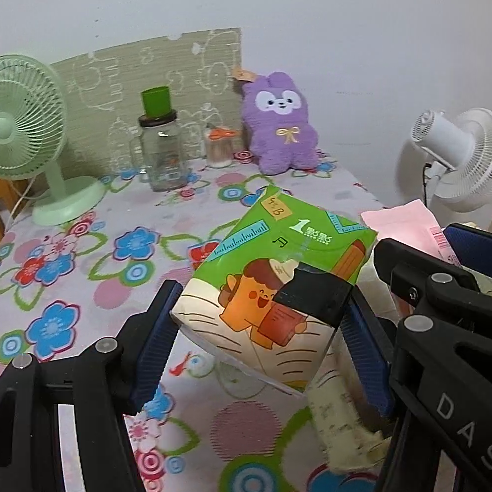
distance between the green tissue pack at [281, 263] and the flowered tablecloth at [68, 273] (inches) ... 16
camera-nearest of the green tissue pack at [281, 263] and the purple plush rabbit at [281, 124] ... green tissue pack
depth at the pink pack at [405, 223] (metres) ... 0.14
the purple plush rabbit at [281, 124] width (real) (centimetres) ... 13
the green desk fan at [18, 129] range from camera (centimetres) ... 35
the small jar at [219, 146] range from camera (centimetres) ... 60
